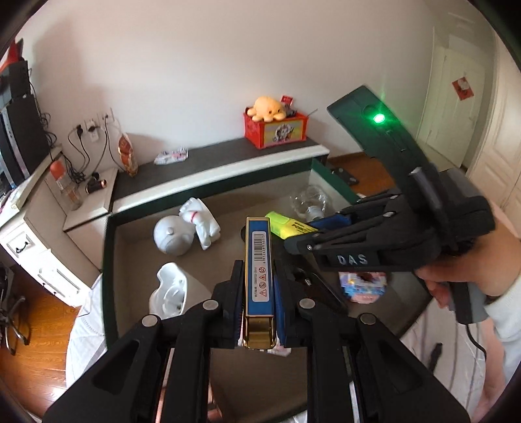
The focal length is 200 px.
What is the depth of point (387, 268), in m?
0.090
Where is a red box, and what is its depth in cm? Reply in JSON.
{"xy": [275, 130], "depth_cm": 103.0}
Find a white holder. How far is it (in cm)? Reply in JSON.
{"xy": [169, 290], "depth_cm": 14.1}
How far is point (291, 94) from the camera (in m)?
1.132
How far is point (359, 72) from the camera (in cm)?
116.9
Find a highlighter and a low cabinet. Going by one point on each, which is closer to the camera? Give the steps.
Highlighter: pixel (287, 225), depth ≈ 21.4 cm
Low cabinet: pixel (212, 159), depth ≈ 99.4 cm
Comparison: 21.4 < 99.4
Closer: highlighter
